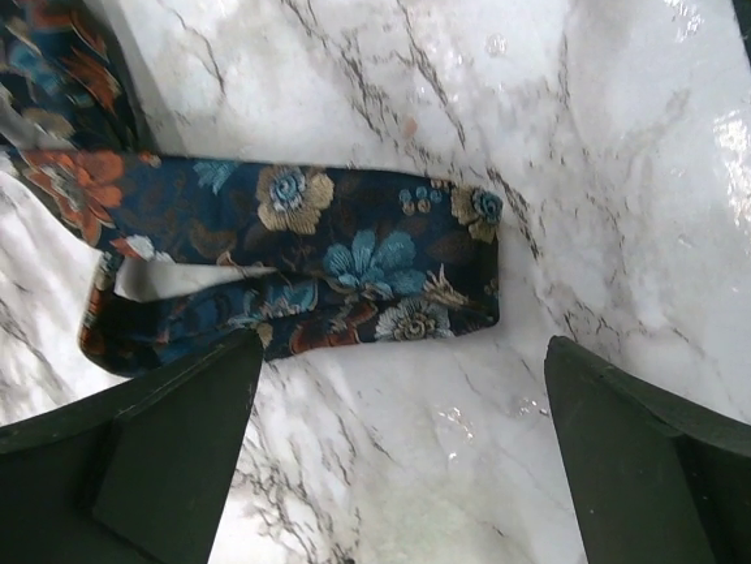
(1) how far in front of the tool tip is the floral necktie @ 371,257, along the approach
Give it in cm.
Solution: 1.5 centimetres.
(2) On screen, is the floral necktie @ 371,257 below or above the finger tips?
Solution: Above.
